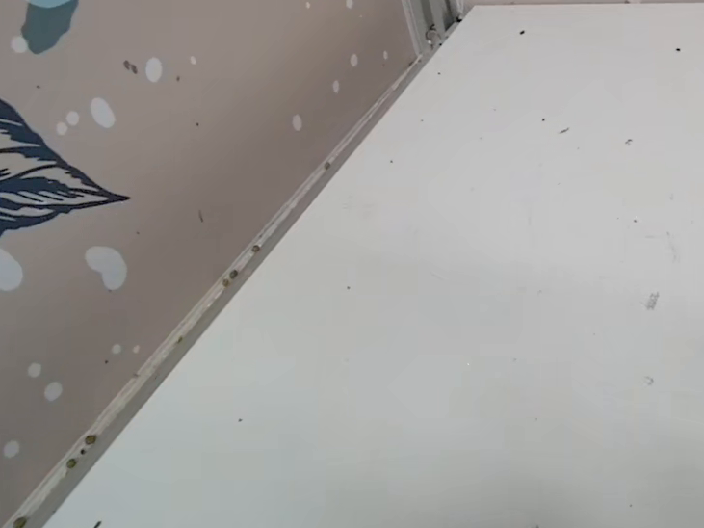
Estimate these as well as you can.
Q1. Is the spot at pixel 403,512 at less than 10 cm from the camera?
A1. Nope.

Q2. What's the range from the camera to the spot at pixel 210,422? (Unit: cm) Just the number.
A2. 29.7

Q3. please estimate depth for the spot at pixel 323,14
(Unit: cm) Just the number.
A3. 48.1

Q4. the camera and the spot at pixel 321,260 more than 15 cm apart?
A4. Yep.

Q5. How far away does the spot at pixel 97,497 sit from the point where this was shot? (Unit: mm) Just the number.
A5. 290

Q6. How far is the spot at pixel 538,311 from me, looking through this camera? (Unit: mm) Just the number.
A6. 275

